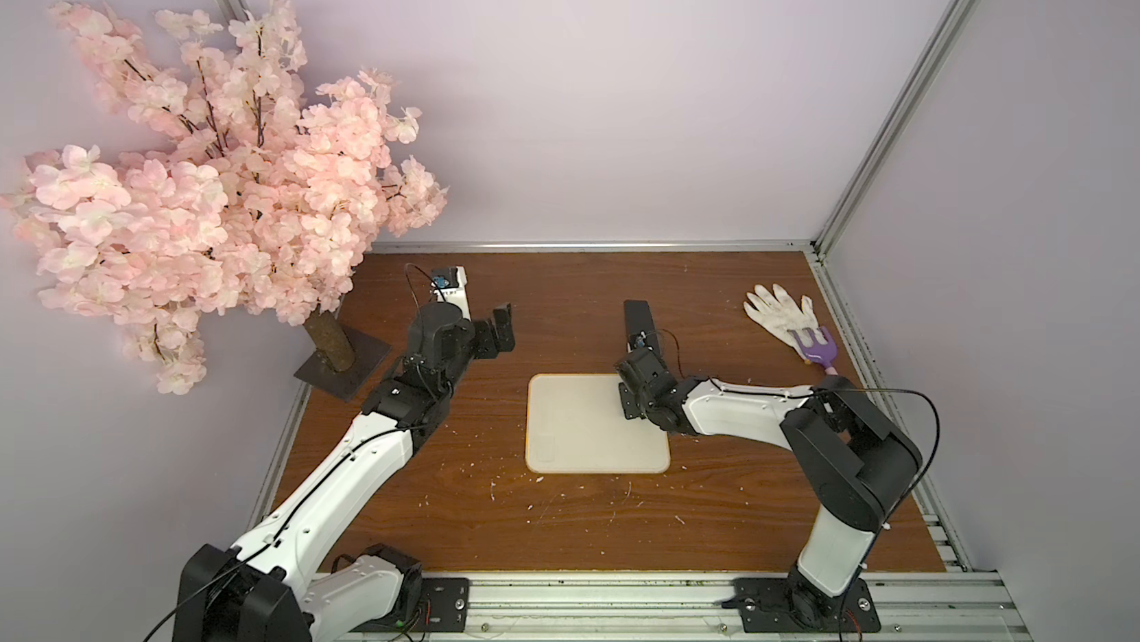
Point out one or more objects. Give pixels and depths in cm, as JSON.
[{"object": "white work glove", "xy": [772, 312], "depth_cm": 110.3}, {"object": "dark metal tree base plate", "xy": [316, 372], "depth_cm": 102.4}, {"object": "pink cherry blossom tree", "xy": [308, 177], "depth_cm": 65.2}]
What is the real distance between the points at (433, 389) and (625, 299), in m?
0.609
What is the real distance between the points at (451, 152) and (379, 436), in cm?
100.7
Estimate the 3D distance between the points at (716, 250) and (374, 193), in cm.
86.4
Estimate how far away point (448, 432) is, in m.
0.938
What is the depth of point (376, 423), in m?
0.543
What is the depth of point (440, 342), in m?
0.587
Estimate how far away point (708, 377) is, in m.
0.691
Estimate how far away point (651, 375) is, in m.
0.751
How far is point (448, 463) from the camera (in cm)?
90.1
